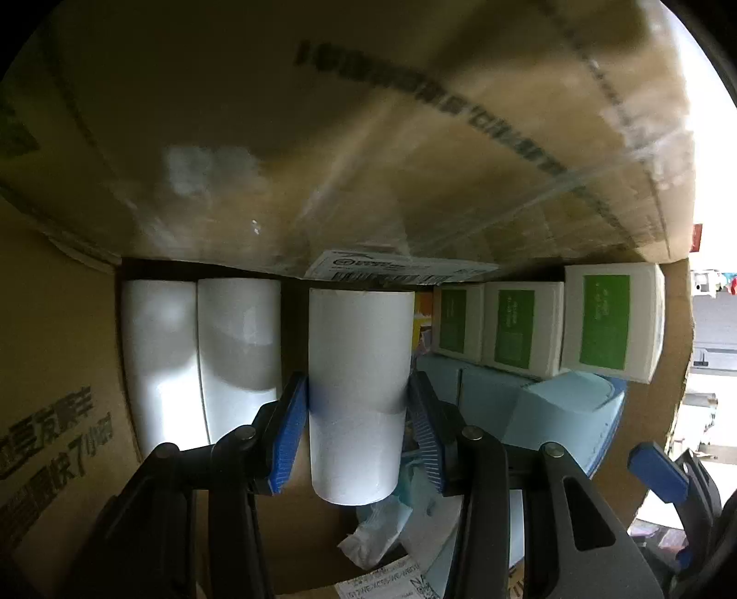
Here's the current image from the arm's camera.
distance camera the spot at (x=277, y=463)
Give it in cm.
around 7.0 centimeters
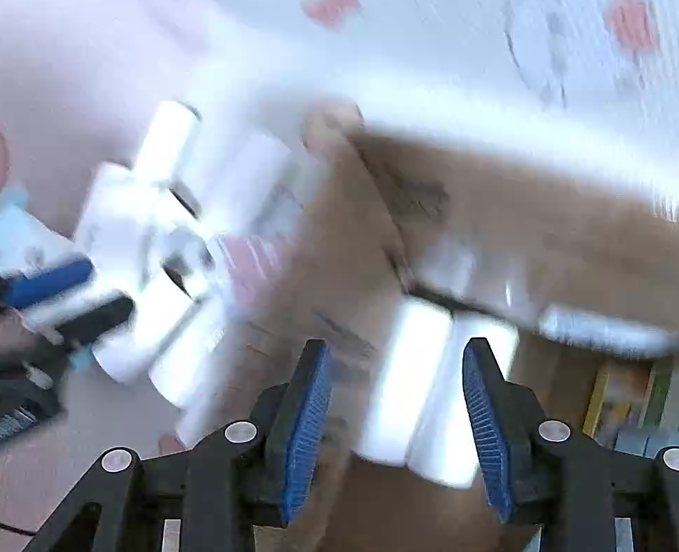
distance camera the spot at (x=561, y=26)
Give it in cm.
around 22.5 centimeters
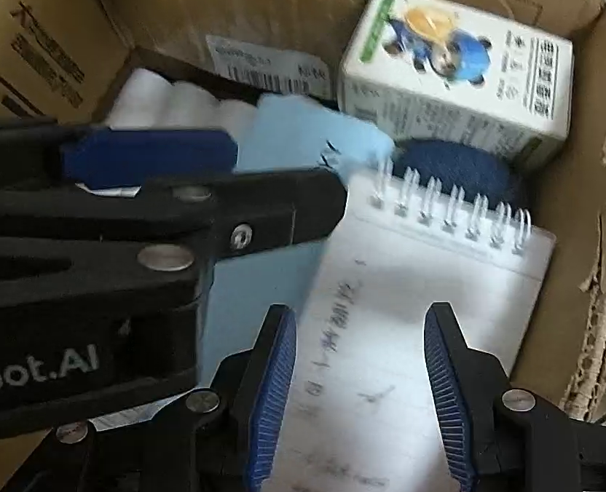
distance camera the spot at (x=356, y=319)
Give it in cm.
around 15.1 centimeters
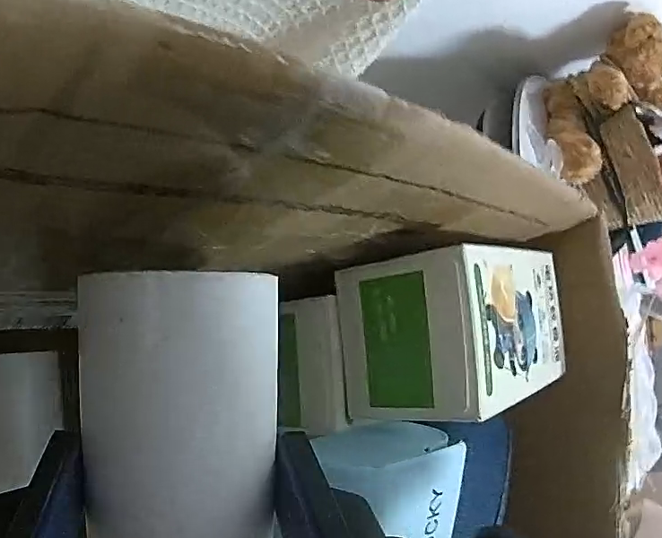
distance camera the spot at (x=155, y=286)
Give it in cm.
around 9.1 centimeters
